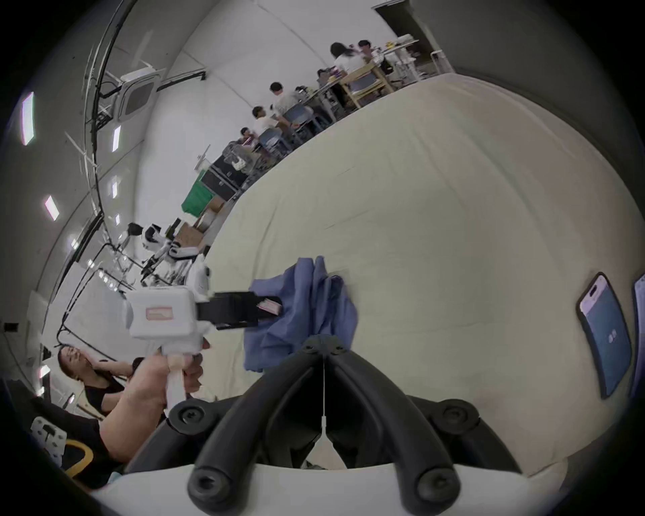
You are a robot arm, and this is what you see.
Please verify whether the lens is less than 40 cm from the spot at pixel (372, 286).
Answer:
Yes.
need distance the spot at pixel (207, 144) to the spot at pixel (245, 243)
Tell me briefly.
Answer:
Estimated: 790.8 cm.
Which is further into the scene, the spot at pixel (245, 243) or the spot at pixel (207, 144)? Answer in a sentence.
Answer:
My answer is the spot at pixel (207, 144).
What distance is the spot at pixel (324, 301) from the camera at? Tell me briefly.
Answer:
Somewhere near 29.5 cm.
Give me the difference in range between the spot at pixel (280, 148) and the spot at pixel (425, 174), the first being farther. Tell me briefly.
Answer:
Just about 325.2 cm.
